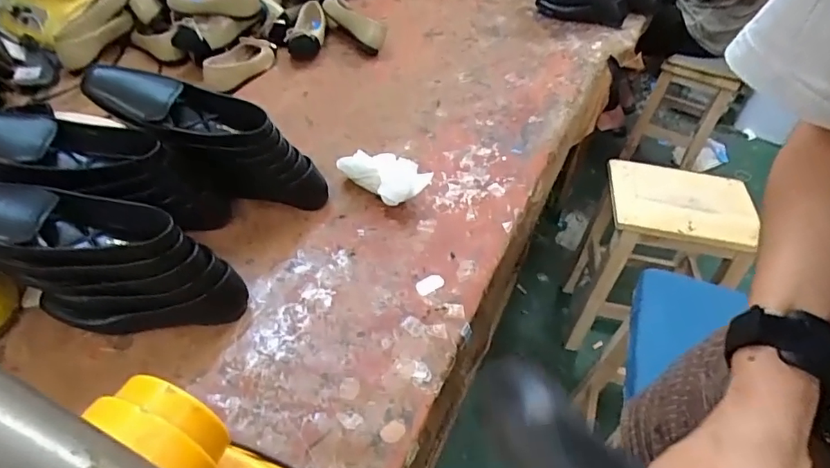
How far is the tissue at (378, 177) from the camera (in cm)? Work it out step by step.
Opposite edges: (345, 156), (414, 197)
Physical size ~ 12.3 cm
Size in the image = sqrt((414 - 345)**2 + (197 - 156)**2) = 80 px
Focal length ~ 510 px
Distance from the camera = focal length * physical size / size in the image = 510 * 12.3 / 80 = 78.4 cm
